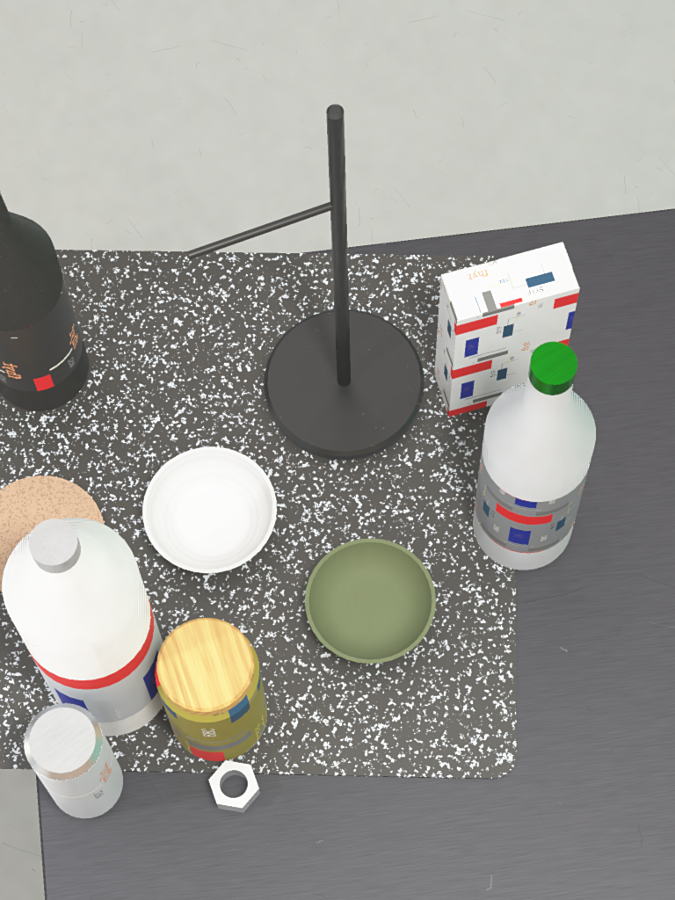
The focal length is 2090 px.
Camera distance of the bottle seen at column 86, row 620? ~1.32 m.
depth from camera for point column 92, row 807 ~1.49 m.
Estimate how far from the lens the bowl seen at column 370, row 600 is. ~1.58 m.
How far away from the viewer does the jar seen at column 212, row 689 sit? ~1.42 m.
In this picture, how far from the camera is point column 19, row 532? ~1.60 m.
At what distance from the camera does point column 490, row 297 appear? ~1.48 m.
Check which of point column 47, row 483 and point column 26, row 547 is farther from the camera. Point column 47, row 483.
